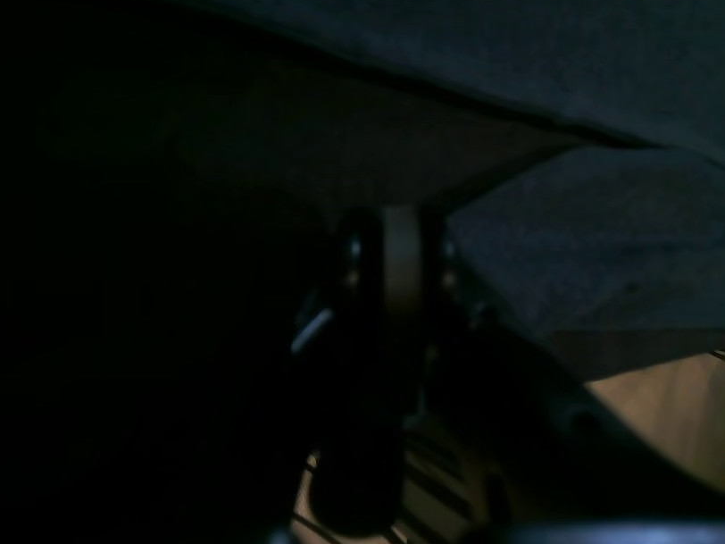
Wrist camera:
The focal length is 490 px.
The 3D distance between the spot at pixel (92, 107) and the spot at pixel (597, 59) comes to 17 cm.
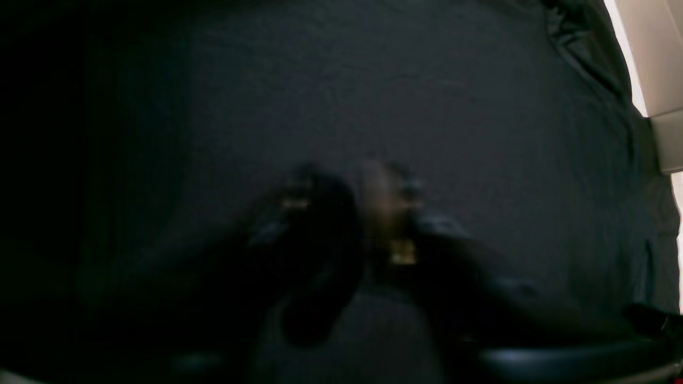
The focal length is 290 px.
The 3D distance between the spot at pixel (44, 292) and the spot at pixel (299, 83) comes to 21 cm.
